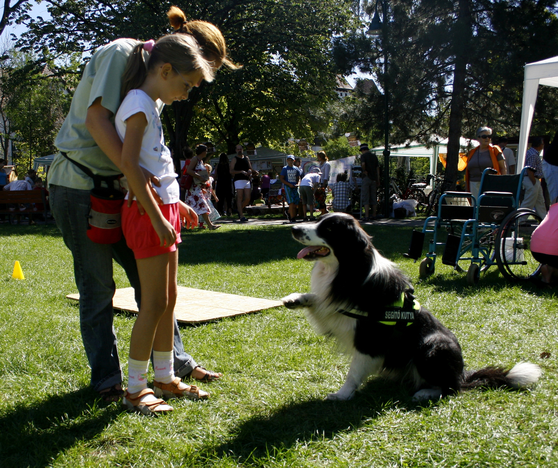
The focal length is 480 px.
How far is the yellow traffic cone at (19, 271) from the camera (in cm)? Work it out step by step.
Endpoints: (16, 260), (22, 279)
Actual size ≈ 26.5 cm
Apparent size = √((22 − 16)² + (279 − 260)²) = 20 px
Distance from the camera = focal length × actual size ÷ apparent size = 480 × 26.5 ÷ 20 = 636.0 cm
